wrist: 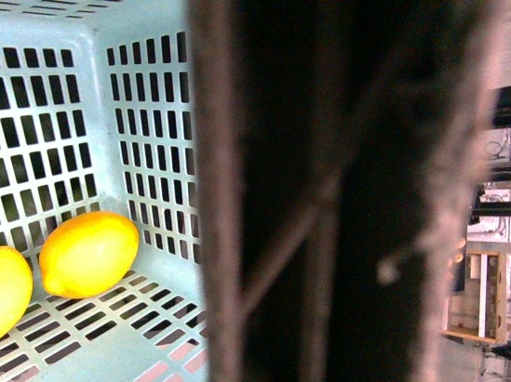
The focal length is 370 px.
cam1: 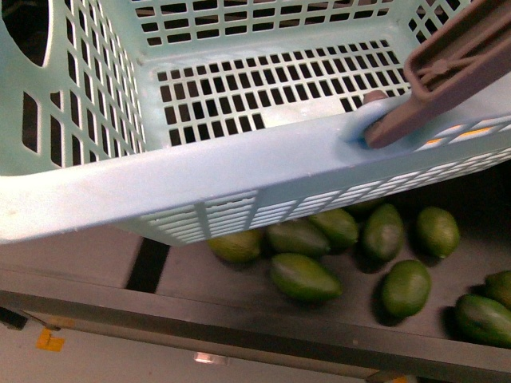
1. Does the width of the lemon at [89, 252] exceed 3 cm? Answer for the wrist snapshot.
Yes
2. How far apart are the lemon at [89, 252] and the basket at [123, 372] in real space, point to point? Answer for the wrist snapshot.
9.3 cm
